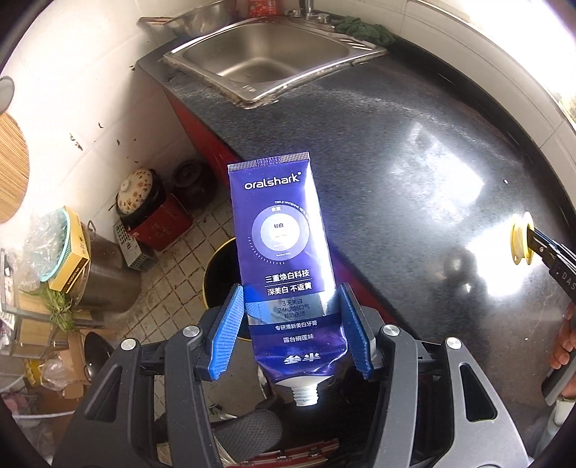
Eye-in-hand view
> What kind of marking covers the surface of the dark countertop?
Fine light speckles
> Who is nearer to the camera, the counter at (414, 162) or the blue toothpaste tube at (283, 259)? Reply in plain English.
Between the counter at (414, 162) and the blue toothpaste tube at (283, 259), the one closer to the camera is the blue toothpaste tube.
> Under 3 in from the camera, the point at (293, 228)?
no
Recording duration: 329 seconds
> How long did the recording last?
The recording lasted 329 seconds.
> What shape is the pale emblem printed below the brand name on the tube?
A circle
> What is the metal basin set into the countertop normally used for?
It is normally used for washing dishes and hands.
